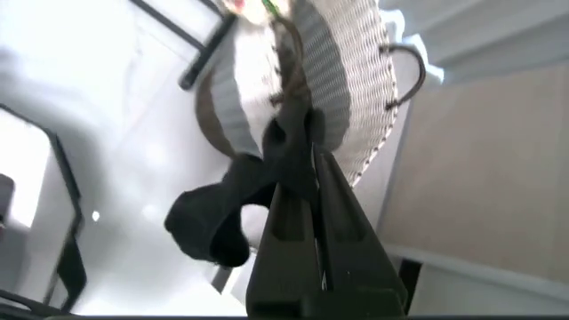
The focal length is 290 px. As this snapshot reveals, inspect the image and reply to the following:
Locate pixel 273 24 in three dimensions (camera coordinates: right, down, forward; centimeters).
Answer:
(-1.4, -21.9, 46.0)

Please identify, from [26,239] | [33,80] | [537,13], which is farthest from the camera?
[537,13]

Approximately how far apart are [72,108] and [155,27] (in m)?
0.319

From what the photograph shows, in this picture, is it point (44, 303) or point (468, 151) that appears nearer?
point (44, 303)

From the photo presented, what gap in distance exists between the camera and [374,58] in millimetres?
665

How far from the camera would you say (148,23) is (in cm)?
81.2

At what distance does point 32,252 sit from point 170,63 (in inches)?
22.63

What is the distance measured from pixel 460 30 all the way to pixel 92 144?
4.819 ft

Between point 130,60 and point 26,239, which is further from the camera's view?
point 130,60

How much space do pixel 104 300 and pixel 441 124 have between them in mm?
1333

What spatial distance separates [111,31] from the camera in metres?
0.763

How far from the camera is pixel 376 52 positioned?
65.8cm

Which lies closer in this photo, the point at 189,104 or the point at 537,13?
the point at 189,104

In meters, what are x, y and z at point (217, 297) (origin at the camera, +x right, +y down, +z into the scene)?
(-0.196, 0.411, 0.865)

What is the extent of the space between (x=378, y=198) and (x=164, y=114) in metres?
0.898

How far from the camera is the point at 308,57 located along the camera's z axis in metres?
0.822

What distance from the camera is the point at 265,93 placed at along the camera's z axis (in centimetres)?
50.5

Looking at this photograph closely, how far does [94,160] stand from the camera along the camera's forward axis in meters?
0.728

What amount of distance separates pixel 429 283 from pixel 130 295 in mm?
988

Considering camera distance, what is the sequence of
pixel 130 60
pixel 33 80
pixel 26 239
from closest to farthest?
1. pixel 26 239
2. pixel 33 80
3. pixel 130 60

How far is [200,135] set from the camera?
86.6 cm

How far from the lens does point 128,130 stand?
0.771 m

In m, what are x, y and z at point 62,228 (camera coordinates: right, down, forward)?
(-0.378, 0.117, 0.491)
